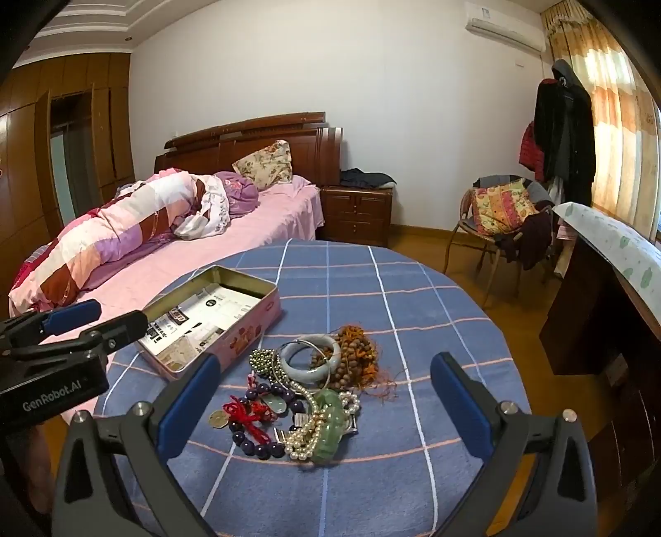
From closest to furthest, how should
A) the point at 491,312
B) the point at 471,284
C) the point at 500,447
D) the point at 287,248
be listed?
1. the point at 500,447
2. the point at 287,248
3. the point at 491,312
4. the point at 471,284

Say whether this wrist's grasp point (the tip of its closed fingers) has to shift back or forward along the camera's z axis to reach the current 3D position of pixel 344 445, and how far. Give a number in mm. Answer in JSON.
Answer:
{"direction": "forward", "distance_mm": 70}

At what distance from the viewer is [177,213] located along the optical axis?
3.318 ft

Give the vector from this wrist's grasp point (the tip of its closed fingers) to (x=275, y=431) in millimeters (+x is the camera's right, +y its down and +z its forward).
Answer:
(-42, 95, 65)

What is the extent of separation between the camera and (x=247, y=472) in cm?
17.1

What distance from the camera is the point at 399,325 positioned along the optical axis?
342 millimetres

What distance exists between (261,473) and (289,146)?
6.606 ft

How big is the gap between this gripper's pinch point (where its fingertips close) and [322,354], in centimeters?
16.5

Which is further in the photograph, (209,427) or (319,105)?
(319,105)

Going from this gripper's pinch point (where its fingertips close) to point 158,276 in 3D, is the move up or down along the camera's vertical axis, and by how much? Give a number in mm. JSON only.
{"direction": "up", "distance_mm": 59}

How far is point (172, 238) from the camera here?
3.422 feet

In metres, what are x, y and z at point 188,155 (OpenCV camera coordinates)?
(-1.302, -1.242, 1.987)

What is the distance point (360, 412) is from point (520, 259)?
49.98 inches

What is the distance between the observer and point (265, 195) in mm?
1674

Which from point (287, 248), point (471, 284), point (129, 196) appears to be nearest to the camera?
point (287, 248)

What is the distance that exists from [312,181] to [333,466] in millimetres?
1928

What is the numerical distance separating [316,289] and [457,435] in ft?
1.01

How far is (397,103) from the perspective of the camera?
1.60m

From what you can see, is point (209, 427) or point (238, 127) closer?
point (209, 427)

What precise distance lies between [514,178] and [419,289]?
1482mm

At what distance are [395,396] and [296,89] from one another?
2290mm

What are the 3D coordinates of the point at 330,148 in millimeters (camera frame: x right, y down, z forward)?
(64, -1012, 1721)

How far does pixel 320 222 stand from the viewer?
70.12 inches

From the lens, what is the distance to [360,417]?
0.23 m

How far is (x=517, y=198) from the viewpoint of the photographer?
1.08 meters

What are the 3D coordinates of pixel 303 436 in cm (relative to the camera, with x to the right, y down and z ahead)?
(-1.6, 13.2, 19.0)

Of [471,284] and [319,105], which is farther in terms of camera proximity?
[319,105]
